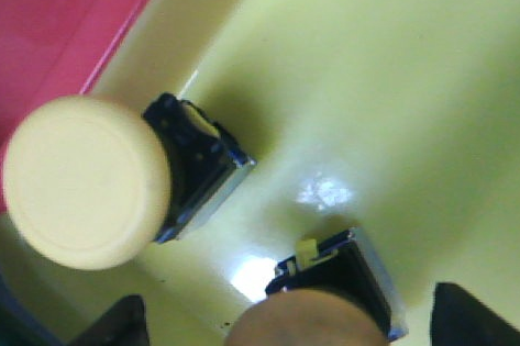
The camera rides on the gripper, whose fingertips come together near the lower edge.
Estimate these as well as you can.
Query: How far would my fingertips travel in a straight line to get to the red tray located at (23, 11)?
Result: Approx. 161mm.
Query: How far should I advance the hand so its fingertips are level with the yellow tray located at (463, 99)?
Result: Approx. 76mm.
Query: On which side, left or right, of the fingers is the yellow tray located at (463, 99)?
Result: Right.
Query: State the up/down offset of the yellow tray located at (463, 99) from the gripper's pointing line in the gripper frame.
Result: 35mm up.
